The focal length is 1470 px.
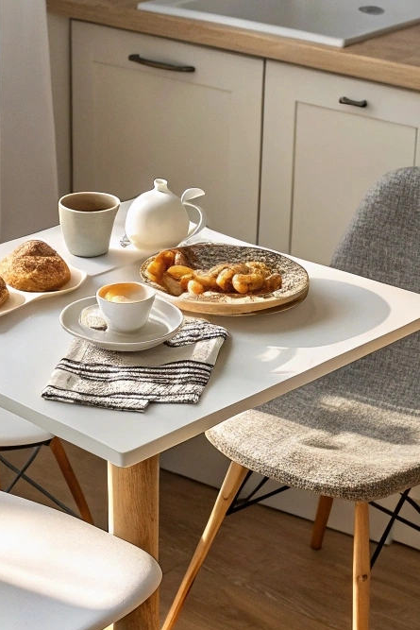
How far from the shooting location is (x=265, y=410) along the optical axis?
8.30ft

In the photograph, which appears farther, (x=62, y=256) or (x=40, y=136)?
(x=40, y=136)

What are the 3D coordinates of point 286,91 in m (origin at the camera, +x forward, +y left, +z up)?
(2.93, -0.15, 0.45)

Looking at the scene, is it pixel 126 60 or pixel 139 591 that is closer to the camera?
pixel 139 591

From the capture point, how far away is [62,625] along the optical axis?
1.87 metres

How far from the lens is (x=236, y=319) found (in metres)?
2.10

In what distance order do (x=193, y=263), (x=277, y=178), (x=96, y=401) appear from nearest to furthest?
(x=96, y=401)
(x=193, y=263)
(x=277, y=178)

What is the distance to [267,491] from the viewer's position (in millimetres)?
3260

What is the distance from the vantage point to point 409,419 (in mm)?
2502

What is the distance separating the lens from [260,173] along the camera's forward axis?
304 centimetres

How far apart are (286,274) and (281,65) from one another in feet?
2.78

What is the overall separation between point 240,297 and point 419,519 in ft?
3.59

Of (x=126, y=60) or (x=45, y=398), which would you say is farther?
(x=126, y=60)

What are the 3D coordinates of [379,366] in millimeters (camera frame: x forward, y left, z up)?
(2656, -302, -91)

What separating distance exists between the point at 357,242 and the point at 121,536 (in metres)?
0.77

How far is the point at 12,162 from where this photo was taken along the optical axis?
309 centimetres

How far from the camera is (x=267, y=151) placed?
3008mm

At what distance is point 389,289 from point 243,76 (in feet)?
2.96

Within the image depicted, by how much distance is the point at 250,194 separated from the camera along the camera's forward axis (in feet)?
10.1

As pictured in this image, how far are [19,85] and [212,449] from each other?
0.89 metres

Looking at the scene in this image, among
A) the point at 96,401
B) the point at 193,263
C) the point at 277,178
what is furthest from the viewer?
the point at 277,178

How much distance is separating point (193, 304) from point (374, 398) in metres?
0.61

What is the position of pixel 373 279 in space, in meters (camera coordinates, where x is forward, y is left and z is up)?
(2.68, -0.29, 0.07)
